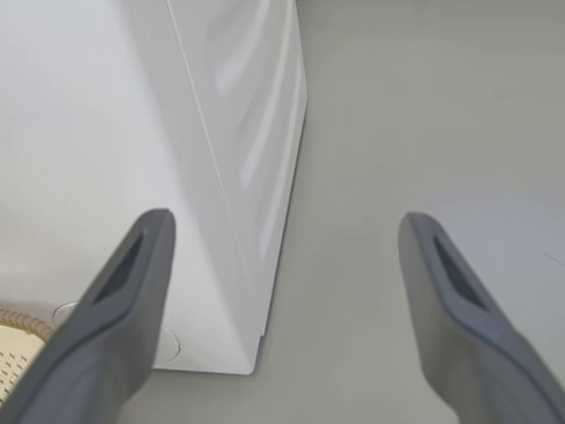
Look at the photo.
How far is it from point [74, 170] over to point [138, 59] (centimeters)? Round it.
9cm
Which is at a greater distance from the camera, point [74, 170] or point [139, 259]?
point [74, 170]
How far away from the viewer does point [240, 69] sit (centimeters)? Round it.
42cm
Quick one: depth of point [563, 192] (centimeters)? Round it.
59cm
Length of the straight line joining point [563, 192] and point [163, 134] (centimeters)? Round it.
46cm
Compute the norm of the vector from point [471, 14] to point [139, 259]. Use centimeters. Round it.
89cm
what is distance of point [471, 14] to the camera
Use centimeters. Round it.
85cm
